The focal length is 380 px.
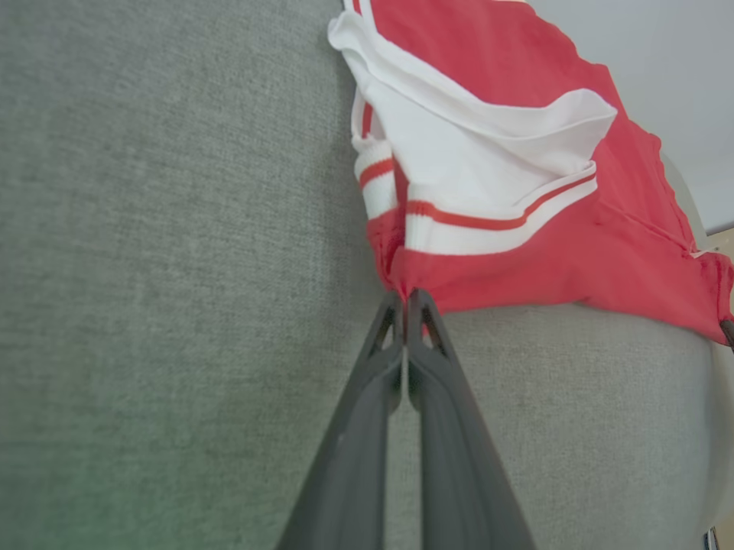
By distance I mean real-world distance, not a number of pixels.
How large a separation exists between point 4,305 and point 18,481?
36 mm

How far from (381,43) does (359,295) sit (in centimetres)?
9.8

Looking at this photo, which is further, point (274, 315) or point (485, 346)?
point (485, 346)

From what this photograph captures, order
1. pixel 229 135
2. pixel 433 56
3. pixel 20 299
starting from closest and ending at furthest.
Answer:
pixel 20 299
pixel 229 135
pixel 433 56

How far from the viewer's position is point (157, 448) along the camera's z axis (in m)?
0.09

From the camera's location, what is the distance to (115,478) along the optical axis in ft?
0.28

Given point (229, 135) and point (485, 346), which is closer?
point (229, 135)

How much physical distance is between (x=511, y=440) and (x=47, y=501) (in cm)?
15.5

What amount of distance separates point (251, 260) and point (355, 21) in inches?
3.96

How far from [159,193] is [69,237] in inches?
0.86

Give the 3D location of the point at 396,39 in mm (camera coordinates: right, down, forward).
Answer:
(12, -102, 157)

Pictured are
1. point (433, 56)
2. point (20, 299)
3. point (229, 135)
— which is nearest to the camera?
point (20, 299)

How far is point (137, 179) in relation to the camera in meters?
0.10

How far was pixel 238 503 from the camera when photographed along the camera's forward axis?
9.8cm

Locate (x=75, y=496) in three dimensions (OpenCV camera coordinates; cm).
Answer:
(-6.1, 4.7, 8.0)

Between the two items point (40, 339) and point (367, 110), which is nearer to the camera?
point (40, 339)

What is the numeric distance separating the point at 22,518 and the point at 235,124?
10.6 cm

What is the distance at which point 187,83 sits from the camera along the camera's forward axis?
0.11 m

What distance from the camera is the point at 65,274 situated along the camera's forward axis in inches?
3.36

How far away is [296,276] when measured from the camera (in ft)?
0.38

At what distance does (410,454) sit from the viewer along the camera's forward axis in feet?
0.41

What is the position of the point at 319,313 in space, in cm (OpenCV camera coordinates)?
(-1.5, 1.2, 11.8)

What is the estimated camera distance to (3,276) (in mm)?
79
